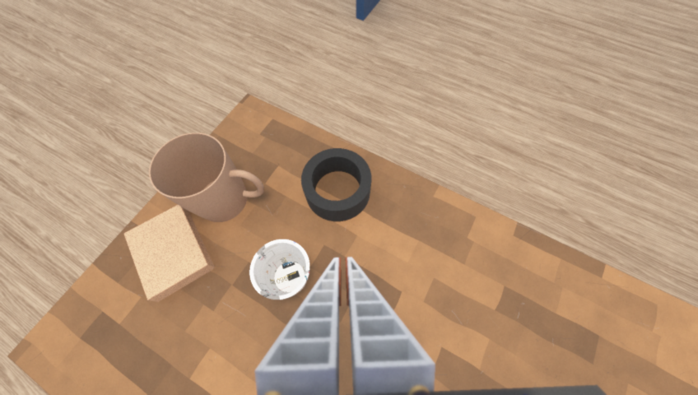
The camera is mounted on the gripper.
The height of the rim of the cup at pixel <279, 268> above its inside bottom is 6.5 cm.
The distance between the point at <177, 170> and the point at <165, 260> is 13.2 cm.
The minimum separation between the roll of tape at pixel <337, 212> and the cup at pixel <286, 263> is 6.7 cm.
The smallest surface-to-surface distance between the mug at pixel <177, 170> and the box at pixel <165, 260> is 1.2 cm.
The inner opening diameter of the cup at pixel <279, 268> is 6.8 cm.
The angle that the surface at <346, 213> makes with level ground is 89 degrees.
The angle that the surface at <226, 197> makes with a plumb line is 4 degrees.
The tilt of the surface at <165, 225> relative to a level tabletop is 0 degrees.
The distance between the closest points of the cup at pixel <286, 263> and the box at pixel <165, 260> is 8.3 cm.
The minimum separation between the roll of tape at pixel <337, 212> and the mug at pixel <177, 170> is 5.6 cm.
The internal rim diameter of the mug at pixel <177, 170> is 9.6 cm.
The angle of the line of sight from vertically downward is 24 degrees.
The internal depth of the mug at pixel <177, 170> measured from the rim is 11.5 cm.
